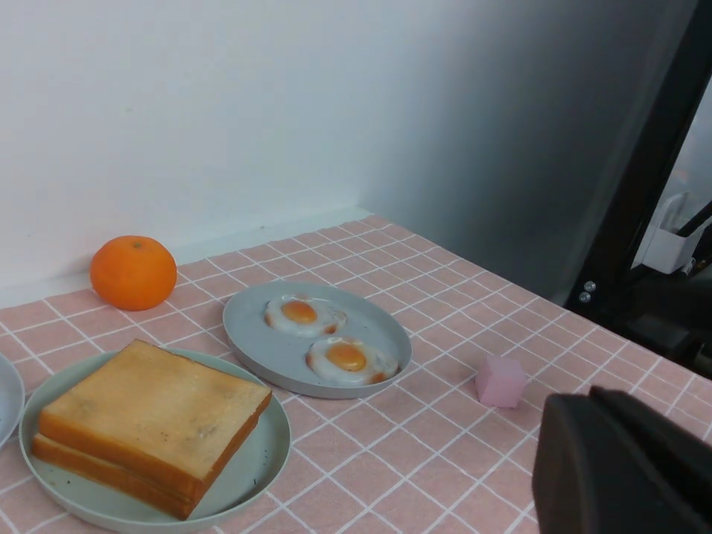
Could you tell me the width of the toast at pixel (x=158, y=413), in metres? ~0.117 m
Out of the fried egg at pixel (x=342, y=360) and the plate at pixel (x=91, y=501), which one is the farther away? the fried egg
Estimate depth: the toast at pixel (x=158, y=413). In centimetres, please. ~45.3 cm
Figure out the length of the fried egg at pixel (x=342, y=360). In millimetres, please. ~88 mm
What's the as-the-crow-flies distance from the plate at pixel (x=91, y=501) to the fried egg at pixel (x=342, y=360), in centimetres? ~26.3 cm
